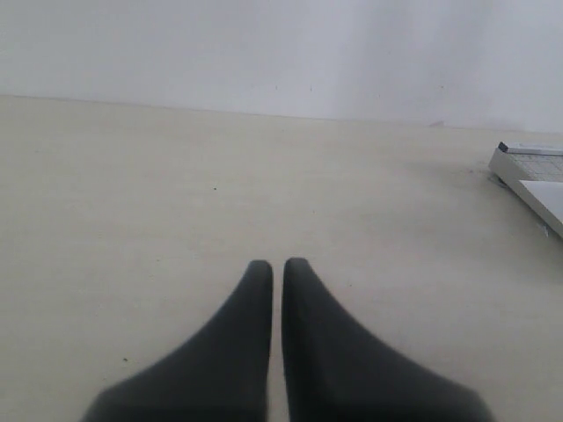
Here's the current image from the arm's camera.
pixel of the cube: Not found.
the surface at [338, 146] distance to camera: 0.62 m.
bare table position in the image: [133, 192]
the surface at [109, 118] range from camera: 0.61 m.
